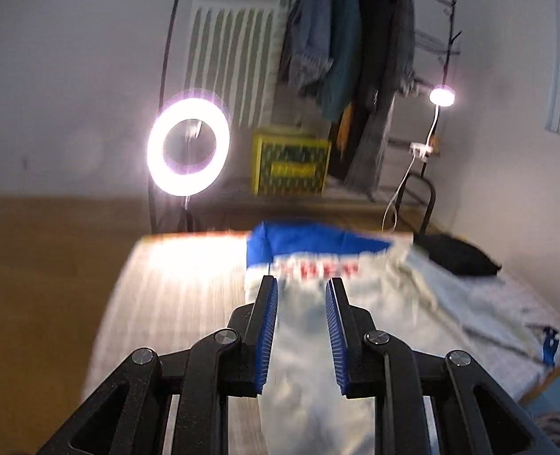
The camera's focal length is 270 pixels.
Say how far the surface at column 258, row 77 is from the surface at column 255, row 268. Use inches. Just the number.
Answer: 33.9
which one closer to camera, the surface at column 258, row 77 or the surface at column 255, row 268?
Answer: surface at column 255, row 268
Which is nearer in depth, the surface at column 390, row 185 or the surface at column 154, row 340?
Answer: surface at column 154, row 340
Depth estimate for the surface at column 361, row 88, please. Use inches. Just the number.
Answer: 37.9
